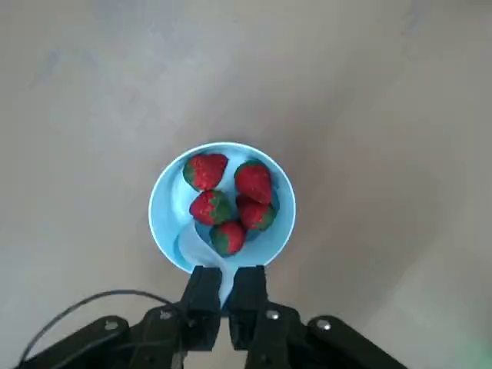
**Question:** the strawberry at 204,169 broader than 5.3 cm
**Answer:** No.

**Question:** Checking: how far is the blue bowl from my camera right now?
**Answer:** The distance from the camera to the blue bowl is 26.7 cm.

